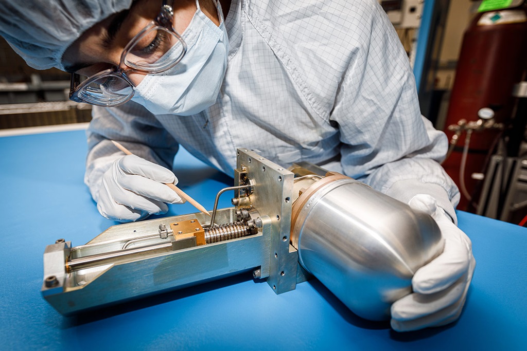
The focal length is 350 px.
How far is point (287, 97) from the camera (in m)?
0.50
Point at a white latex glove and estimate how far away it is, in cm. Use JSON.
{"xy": [437, 277], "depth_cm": 27.8}
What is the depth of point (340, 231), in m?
0.30
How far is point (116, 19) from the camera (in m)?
0.34
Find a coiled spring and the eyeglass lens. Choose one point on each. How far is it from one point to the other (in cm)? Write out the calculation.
Coiled spring: at (226, 232), depth ≈ 35.3 cm
Eyeglass lens: at (155, 50), depth ≈ 37.5 cm
Gap across the image ≈ 20.8 cm
Depth gap = 37.5 - 35.3 = 2.2 cm
Total distance = sqrt(gap across the image^2 + depth gap^2) = sqrt(20.8^2 + 2.2^2) = 20.9 cm
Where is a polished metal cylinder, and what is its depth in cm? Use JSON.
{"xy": [361, 243], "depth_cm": 28.5}
